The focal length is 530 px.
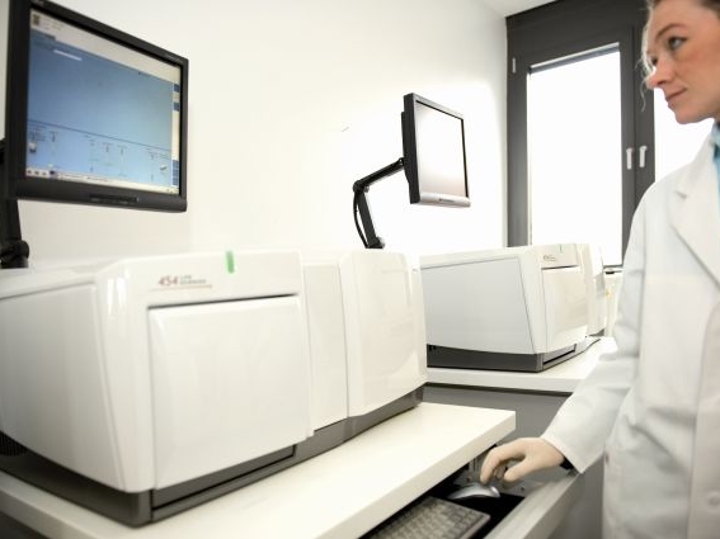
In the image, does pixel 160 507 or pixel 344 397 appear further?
pixel 344 397

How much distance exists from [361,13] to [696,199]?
4.55ft

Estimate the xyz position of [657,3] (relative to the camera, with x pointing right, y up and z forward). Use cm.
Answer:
(48, 43, 87)

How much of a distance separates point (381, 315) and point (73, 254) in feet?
2.07

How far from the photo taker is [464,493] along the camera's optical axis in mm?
891

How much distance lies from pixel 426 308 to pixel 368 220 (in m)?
0.35

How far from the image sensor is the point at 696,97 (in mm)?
852

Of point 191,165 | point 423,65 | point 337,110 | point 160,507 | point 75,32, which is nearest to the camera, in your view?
point 160,507

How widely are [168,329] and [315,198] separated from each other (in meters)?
1.14

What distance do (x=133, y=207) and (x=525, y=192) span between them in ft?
8.15

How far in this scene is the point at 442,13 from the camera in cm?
239

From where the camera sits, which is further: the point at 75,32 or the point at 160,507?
the point at 75,32

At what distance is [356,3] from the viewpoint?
1.86 meters

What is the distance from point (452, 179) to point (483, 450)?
750 mm

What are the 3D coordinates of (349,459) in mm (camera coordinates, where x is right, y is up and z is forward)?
(-16, -289, 807)

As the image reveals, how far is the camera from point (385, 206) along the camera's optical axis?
6.40 ft

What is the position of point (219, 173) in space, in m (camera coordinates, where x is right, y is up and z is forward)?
(-0.36, 0.25, 1.36)

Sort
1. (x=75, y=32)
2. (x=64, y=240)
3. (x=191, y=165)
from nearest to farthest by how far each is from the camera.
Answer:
(x=75, y=32) → (x=64, y=240) → (x=191, y=165)

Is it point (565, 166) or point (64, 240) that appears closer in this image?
point (64, 240)

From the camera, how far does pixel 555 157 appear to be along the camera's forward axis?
3.00 metres

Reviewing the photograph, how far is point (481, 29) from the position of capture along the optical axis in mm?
2764

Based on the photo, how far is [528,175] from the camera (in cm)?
296

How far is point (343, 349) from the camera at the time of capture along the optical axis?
0.84 metres
